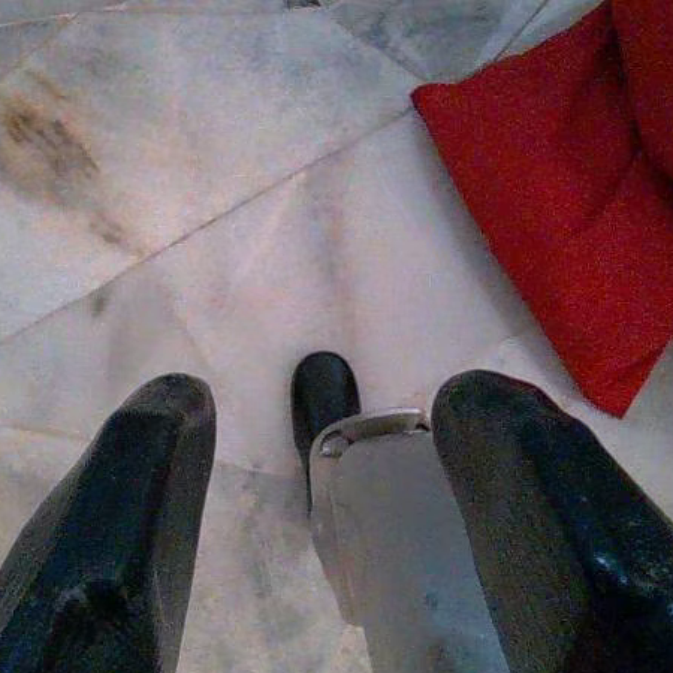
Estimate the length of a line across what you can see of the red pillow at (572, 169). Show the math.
True size: about 31.6 cm
Endpoints: (511, 57), (666, 343)
Apparent size = sqrt((666 - 511)^2 + (343 - 57)^2) = 325 px
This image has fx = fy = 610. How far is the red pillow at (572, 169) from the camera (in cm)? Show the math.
Depth = focal length * true size / apparent size = 610 * 31.6 / 325 = 59.3 cm
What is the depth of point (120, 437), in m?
0.073
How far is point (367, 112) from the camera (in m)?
0.652
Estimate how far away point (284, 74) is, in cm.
65.4
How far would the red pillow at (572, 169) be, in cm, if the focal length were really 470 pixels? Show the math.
Depth = focal length * true size / apparent size = 470 * 31.6 / 325 = 45.7 cm
